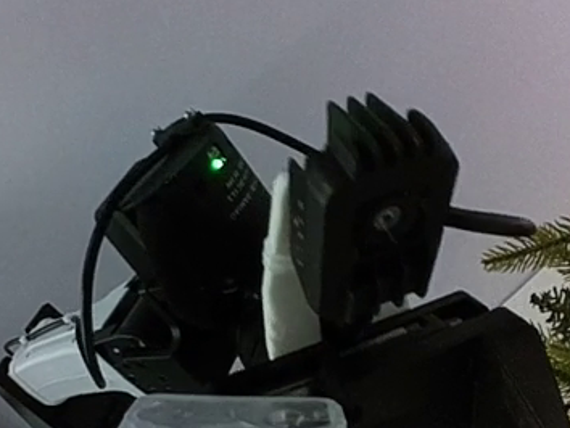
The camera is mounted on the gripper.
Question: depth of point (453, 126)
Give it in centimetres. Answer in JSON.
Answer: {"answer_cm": 69.7}

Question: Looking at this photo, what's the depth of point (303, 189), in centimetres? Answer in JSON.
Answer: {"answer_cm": 12.5}

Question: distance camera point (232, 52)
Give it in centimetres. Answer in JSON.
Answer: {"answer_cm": 62.0}

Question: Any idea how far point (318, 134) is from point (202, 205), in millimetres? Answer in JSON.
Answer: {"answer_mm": 472}

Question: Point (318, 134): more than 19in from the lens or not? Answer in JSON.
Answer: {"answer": true}

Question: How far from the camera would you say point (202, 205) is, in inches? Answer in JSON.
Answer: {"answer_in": 8.2}

